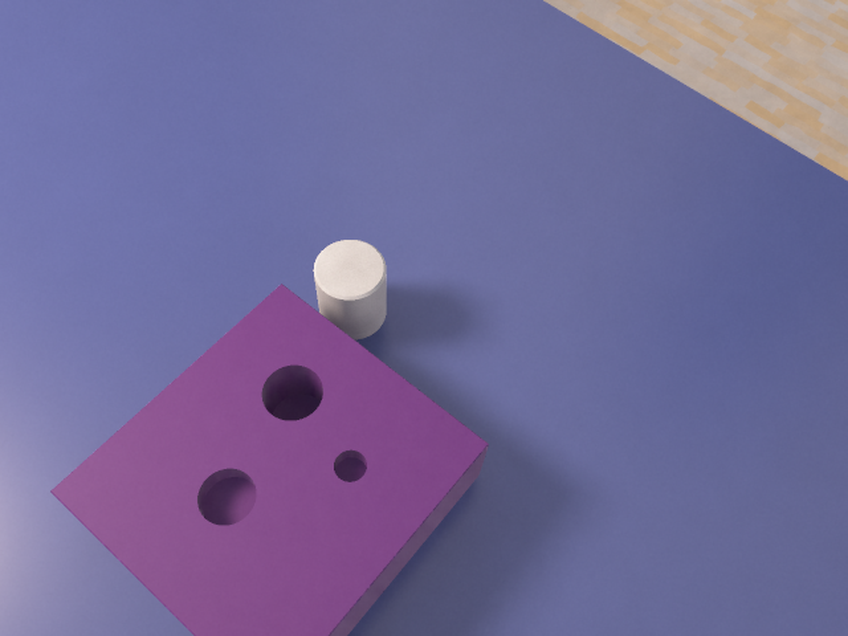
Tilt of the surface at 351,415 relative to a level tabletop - 0°
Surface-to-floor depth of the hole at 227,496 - 12 mm
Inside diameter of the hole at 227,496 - 26 mm
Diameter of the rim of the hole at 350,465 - 15 mm
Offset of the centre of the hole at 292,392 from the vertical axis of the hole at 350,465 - 46 mm
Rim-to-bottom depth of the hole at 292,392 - 34 mm
